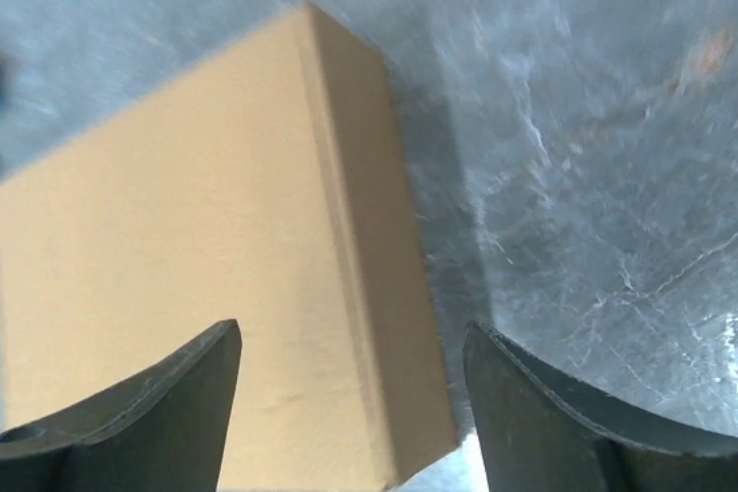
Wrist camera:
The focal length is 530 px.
Prompt: whats the distance to the box near (x=245, y=197) from the gripper fingers
Response: 8.8 cm

